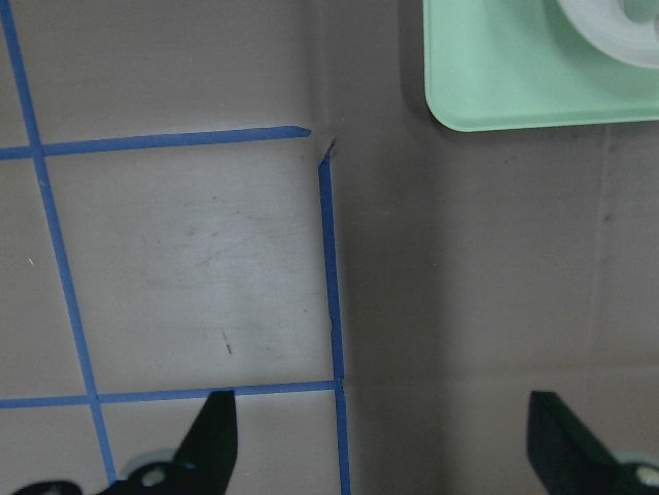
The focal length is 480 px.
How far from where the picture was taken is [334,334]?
453 millimetres

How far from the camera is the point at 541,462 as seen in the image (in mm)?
131

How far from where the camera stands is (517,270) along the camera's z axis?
43.7 cm

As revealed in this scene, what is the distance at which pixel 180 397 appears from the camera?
1.543 feet

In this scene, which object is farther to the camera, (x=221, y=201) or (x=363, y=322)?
(x=363, y=322)

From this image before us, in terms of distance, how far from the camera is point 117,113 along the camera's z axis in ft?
1.300

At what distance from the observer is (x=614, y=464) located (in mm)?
105

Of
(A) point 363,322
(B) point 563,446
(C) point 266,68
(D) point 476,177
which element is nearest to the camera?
(B) point 563,446

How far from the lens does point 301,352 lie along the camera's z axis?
0.458 metres

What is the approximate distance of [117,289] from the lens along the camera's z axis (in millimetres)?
439

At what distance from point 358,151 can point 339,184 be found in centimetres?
3.2

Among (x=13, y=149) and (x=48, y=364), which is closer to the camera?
(x=13, y=149)

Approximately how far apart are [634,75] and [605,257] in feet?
0.509

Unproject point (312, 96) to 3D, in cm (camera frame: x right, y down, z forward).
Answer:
(-2.1, -12.3, 39.5)

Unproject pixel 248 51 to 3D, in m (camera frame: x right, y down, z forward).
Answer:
(-0.072, -0.157, 0.384)

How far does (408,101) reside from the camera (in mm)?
397

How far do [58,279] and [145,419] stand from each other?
0.160 meters

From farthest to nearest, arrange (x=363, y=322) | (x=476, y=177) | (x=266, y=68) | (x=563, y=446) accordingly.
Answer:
(x=363, y=322)
(x=476, y=177)
(x=266, y=68)
(x=563, y=446)

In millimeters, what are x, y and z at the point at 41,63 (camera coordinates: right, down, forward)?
(-238, -148, 385)

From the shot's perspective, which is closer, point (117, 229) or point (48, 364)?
point (117, 229)

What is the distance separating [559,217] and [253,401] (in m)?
0.333

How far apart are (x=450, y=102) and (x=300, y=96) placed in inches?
4.86

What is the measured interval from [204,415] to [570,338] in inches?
16.57
